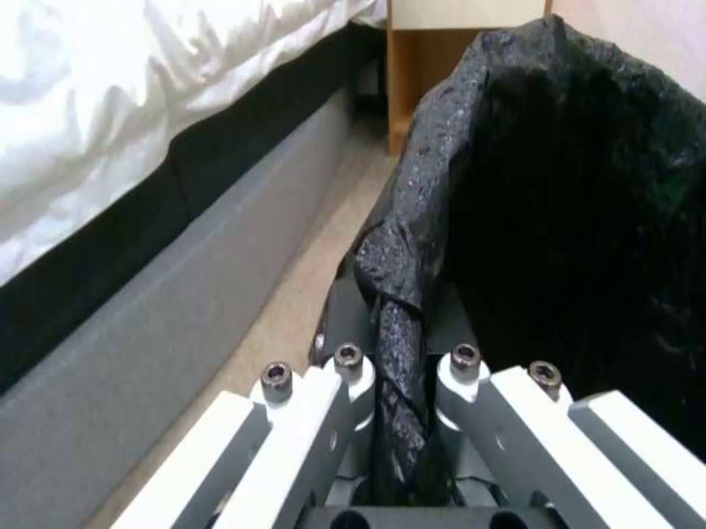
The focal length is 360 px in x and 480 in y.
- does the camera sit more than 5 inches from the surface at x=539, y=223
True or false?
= True.
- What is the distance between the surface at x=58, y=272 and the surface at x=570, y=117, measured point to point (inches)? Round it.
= 18
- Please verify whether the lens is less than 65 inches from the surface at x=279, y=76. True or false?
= True.
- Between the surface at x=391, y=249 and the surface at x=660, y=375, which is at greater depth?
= surface at x=660, y=375
